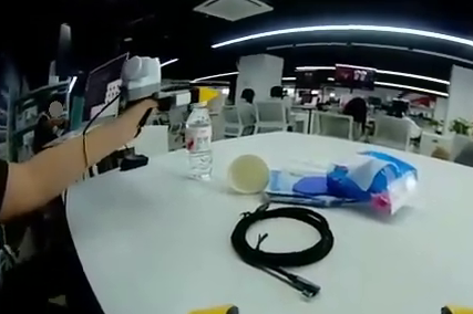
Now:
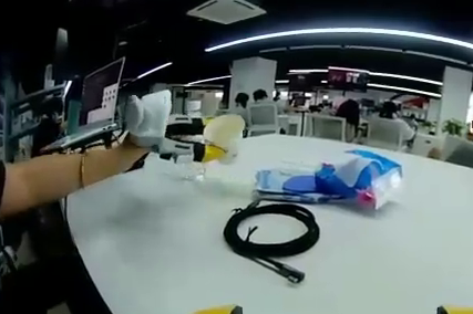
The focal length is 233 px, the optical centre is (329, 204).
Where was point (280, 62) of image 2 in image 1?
[287, 59]
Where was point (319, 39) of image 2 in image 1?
[326, 36]
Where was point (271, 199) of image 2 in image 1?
[281, 202]
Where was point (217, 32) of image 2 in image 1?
[224, 29]
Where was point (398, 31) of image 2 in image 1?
[405, 29]
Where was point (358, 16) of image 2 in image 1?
[365, 13]
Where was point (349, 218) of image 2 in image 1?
[362, 222]
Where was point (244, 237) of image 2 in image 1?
[253, 245]
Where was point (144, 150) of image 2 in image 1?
moved
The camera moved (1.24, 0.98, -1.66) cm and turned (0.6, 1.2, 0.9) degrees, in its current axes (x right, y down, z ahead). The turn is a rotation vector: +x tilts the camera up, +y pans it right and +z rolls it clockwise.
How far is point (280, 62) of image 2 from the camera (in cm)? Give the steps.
In image 1: (287, 59)
Lens distortion: too large to triangulate
Estimated depth ≈ 480.2 cm
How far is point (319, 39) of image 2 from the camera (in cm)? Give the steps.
In image 1: (326, 36)
Lens distortion: too large to triangulate
Estimated depth ≈ 392.7 cm
